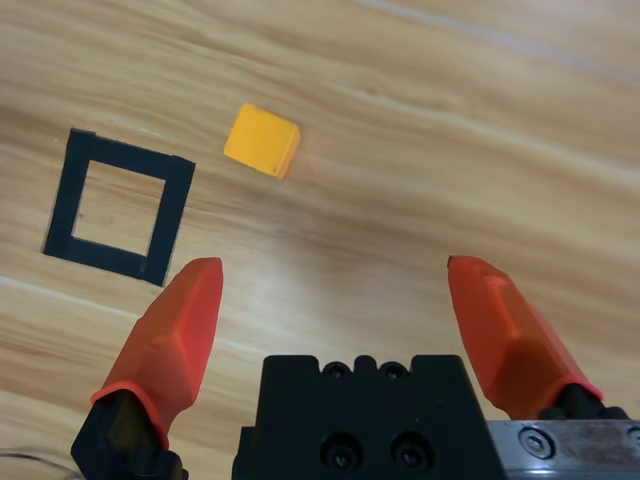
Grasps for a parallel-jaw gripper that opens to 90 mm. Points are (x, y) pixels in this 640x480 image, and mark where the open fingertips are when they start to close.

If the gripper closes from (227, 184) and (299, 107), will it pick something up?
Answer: Yes

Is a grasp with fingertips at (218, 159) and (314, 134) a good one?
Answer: Yes

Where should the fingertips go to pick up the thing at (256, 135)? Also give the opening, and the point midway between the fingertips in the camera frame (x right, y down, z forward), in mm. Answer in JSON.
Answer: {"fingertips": [[228, 129], [304, 165]], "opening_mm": 64, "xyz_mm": [-40, -76, 295]}

